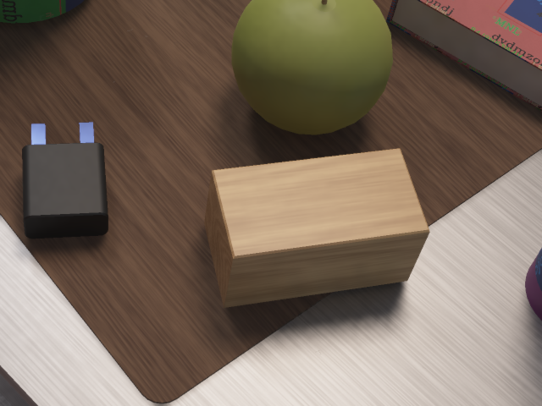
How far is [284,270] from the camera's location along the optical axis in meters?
0.47

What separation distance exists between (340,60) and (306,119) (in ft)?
0.11

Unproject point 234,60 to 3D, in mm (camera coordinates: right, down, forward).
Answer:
(-17, -67, 523)

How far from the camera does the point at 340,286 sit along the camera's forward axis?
498mm

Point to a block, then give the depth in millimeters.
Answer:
(313,226), 467 millimeters

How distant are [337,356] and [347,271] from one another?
37 millimetres

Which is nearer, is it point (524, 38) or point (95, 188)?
point (95, 188)

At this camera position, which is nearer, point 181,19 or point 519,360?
point 519,360

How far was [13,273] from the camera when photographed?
19.24 inches

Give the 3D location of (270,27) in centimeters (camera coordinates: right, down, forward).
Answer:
(0.0, -7.9, 50.1)

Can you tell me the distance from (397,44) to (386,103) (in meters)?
0.04

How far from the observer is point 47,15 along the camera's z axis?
56.0 cm

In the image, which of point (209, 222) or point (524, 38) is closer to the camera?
point (209, 222)

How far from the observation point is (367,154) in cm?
49.2

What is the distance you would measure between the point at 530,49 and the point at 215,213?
0.19m

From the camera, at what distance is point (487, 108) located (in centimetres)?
57.3

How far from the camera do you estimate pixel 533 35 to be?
1.869ft

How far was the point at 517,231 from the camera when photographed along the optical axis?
535 mm
